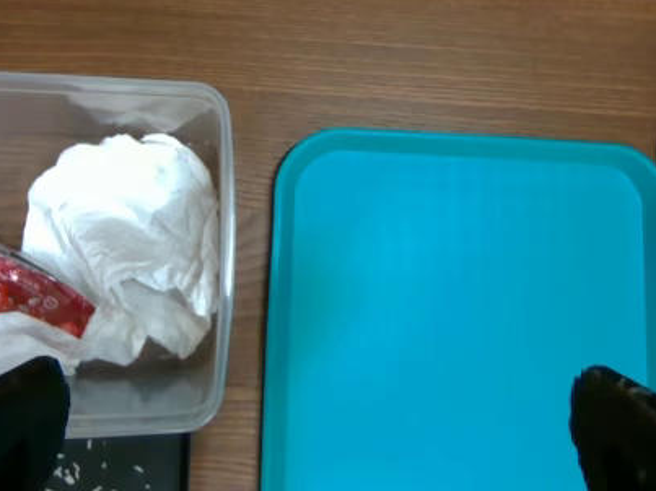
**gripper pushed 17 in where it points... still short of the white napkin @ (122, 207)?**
no

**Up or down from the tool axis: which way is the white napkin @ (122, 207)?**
down

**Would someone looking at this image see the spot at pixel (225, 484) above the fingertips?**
no

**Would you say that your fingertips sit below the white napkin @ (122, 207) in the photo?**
yes

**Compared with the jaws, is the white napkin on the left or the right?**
left

